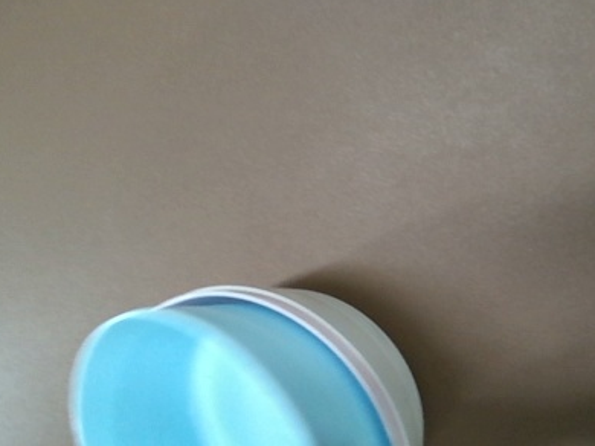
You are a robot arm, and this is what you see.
Find the white bowl. Give the pixel, then the depth in inches.
Answer:
column 394, row 367, 7.7 in
